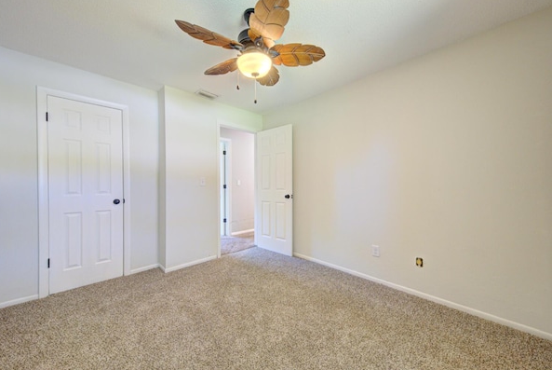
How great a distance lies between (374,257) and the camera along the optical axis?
8.48 feet

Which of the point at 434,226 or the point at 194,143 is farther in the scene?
the point at 194,143

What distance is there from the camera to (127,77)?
2626 mm

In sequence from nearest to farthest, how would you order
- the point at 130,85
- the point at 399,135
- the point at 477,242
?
the point at 477,242 < the point at 399,135 < the point at 130,85

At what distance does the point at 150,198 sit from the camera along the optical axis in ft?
9.77

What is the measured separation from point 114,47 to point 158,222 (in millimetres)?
2009

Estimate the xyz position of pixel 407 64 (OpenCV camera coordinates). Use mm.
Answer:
(1329, -1217, 2276)

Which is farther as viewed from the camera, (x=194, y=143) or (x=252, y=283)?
(x=194, y=143)

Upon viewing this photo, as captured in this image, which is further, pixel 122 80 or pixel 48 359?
pixel 122 80

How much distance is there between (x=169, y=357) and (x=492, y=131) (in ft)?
9.53

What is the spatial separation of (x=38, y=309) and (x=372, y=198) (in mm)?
3371

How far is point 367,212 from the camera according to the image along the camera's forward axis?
2.64 m

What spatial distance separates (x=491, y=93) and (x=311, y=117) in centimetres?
189

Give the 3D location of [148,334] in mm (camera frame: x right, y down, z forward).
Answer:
(-955, 1114, 1736)

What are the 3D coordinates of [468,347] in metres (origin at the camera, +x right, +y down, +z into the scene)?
(1.32, 1.11, 1.59)

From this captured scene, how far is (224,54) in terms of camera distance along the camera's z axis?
2121 mm

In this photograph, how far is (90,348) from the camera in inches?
62.6

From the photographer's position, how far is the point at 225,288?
246cm

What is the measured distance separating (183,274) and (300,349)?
1.79m

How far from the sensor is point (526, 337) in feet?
5.45

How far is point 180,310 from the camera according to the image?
204cm

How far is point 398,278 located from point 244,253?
2.15m

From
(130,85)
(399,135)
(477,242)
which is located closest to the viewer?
(477,242)
